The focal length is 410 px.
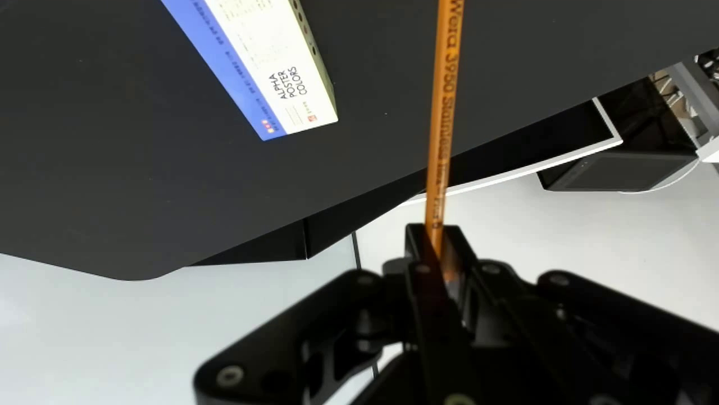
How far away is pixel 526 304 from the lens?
0.102 metres

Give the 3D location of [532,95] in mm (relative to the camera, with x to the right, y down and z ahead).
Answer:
(185, -118, 446)

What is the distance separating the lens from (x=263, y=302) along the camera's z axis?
1033 millimetres

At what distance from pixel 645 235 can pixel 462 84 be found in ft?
4.506

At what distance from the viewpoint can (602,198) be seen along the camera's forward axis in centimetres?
145.6

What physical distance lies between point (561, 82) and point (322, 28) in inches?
10.42

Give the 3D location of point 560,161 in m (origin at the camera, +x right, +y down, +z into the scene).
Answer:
(0.507, -0.109, 1.049)

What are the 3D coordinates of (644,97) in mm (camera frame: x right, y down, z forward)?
(1097, -416, 1601)

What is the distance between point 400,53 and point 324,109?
0.087 metres

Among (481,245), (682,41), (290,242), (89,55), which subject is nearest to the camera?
(89,55)

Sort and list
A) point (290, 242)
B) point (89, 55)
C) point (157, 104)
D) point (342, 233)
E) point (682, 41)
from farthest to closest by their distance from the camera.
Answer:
point (290, 242) → point (342, 233) → point (682, 41) → point (157, 104) → point (89, 55)

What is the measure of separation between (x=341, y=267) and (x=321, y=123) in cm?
80.2

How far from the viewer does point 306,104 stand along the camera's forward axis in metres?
0.344

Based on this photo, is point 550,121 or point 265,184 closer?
point 265,184

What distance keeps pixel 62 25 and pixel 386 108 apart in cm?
27.6

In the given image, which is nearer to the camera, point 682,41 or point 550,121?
point 682,41

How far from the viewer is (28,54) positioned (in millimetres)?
311

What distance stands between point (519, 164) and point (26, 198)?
1.003 m

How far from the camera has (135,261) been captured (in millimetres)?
643

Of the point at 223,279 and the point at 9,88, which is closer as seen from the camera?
the point at 9,88

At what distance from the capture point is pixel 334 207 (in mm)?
1040

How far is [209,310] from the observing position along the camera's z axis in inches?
39.10

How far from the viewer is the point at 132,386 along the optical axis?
0.894 m
